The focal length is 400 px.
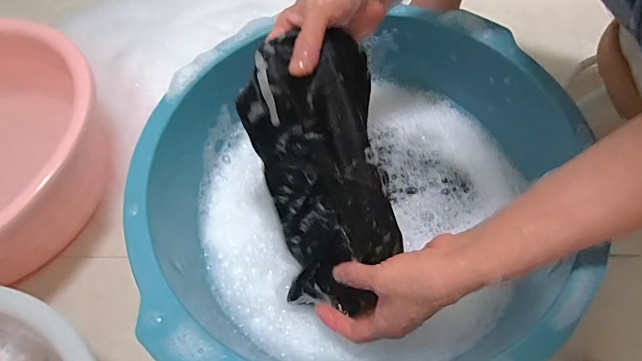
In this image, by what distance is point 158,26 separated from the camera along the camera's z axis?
2.208ft

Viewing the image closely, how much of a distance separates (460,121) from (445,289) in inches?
9.85

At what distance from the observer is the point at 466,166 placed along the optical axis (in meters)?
0.45

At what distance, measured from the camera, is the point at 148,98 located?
0.60 m

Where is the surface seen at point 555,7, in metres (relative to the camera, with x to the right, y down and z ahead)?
(0.398, -0.293, 0.665)

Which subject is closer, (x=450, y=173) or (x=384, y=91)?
(x=450, y=173)

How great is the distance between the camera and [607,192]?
0.24 metres

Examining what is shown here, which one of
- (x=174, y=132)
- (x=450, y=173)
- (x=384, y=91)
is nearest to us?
(x=174, y=132)

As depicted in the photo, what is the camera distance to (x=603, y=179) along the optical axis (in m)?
0.24

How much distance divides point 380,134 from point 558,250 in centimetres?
25.7

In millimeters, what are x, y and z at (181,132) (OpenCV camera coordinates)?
(-134, -46, 393)

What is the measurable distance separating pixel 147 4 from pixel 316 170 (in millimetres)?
556

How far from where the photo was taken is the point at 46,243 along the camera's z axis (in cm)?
49.6

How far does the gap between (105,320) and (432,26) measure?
1.612 feet

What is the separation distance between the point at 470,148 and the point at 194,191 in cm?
30.4

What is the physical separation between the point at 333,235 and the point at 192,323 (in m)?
0.13

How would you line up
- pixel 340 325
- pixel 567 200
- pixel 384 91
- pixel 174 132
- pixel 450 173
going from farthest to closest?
1. pixel 384 91
2. pixel 450 173
3. pixel 174 132
4. pixel 340 325
5. pixel 567 200

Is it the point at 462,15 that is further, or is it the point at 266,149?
the point at 462,15

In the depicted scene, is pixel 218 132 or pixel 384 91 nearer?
pixel 218 132

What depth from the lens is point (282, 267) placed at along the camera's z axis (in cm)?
39.8

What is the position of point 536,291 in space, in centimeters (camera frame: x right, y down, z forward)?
(16.3, 8.4, 30.0)

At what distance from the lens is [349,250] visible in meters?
0.34

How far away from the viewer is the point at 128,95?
60.6 cm
